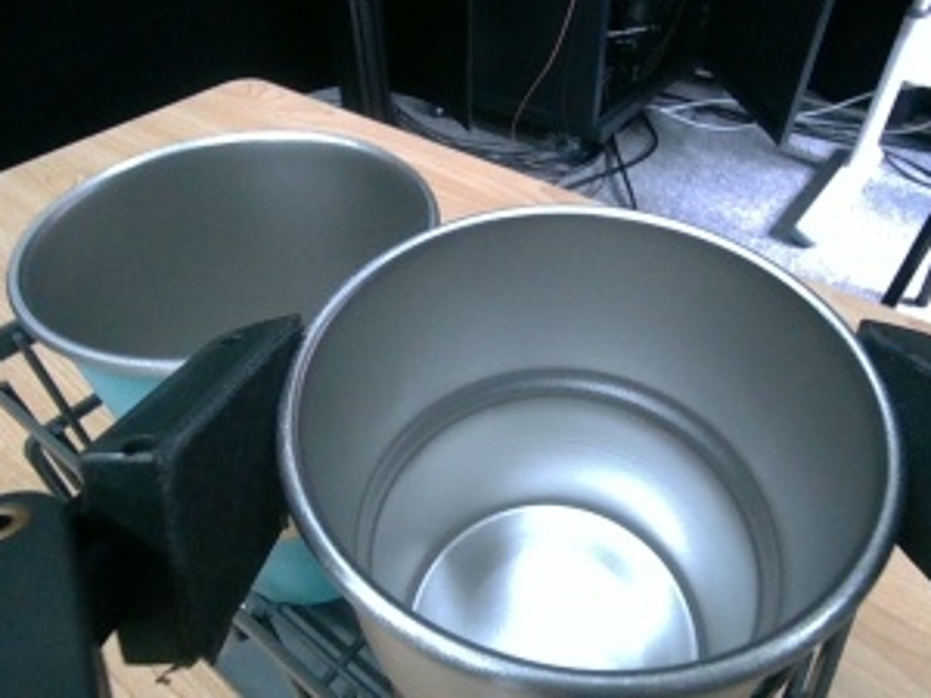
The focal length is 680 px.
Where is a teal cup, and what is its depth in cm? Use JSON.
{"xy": [203, 249], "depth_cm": 17.6}
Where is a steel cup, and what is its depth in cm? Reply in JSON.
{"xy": [578, 575], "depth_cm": 12.2}
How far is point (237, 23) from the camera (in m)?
1.30
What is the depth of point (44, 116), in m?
1.08
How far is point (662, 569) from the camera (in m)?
0.12
